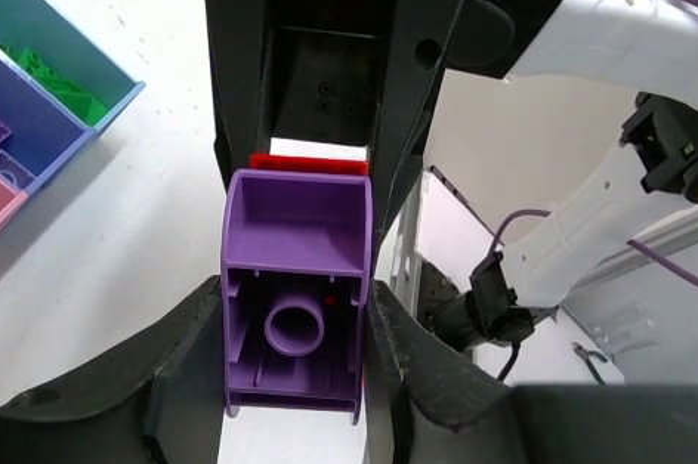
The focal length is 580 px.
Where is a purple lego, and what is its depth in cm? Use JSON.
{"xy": [296, 228], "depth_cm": 13.8}
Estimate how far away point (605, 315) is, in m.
1.071
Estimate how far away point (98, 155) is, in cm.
47.5
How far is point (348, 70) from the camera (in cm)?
20.3
